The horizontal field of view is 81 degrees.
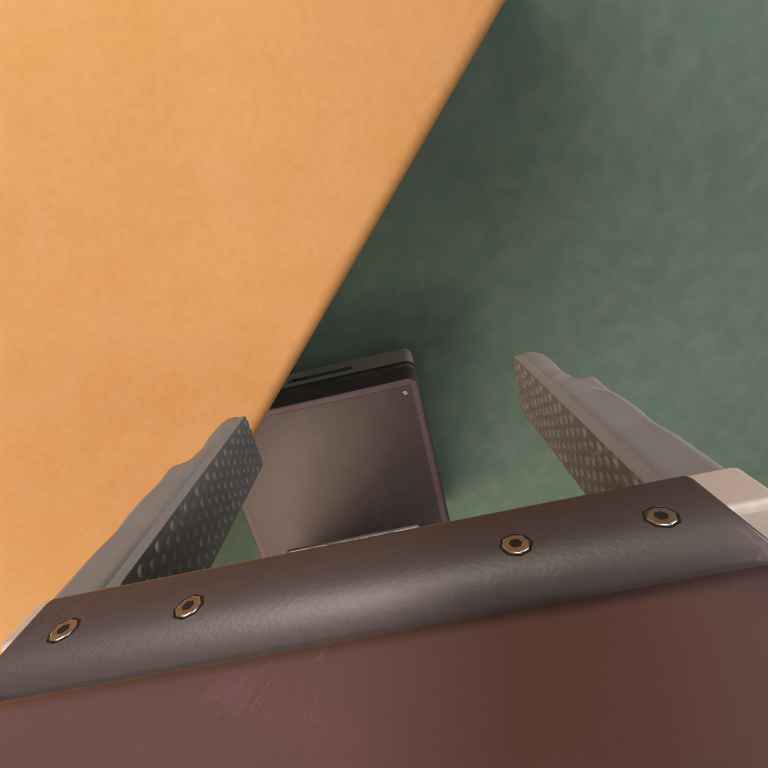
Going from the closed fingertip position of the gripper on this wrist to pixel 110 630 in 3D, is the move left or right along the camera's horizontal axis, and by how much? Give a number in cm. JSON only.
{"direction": "left", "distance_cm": 4.1}

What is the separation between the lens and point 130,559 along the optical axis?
0.344ft

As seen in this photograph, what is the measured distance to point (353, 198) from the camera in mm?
249

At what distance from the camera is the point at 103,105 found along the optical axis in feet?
0.767

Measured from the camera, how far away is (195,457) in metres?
0.153

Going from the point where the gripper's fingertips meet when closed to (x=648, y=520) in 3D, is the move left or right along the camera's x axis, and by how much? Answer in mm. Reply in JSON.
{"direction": "right", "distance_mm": 38}

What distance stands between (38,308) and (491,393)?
0.920 meters

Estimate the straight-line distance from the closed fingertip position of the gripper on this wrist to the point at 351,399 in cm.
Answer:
62.4

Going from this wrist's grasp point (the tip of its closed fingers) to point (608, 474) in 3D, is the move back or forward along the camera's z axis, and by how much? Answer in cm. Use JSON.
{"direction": "back", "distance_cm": 8.0}

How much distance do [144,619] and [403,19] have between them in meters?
0.269

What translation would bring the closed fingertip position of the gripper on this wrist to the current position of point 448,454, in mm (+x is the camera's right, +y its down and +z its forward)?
(161, 164, 929)

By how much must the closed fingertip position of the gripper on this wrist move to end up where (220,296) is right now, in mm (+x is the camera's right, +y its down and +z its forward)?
(-97, -64, 81)

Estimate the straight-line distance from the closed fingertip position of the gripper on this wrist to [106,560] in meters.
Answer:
0.107

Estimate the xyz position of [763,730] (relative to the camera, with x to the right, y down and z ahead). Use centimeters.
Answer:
(3.2, 2.9, 3.7)

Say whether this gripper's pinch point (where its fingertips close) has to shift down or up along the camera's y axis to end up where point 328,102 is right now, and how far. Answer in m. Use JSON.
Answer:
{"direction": "up", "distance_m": 0.159}

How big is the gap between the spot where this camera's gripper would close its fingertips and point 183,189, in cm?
17.4

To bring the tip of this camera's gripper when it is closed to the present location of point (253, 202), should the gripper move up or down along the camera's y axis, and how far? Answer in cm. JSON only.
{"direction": "up", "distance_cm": 11.3}

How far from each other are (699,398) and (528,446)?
16.30 inches

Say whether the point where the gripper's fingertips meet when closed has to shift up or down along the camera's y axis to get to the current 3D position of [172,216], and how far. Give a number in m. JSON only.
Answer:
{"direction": "up", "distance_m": 0.106}

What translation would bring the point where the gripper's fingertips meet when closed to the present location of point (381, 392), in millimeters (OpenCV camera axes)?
(-4, 3, 616)
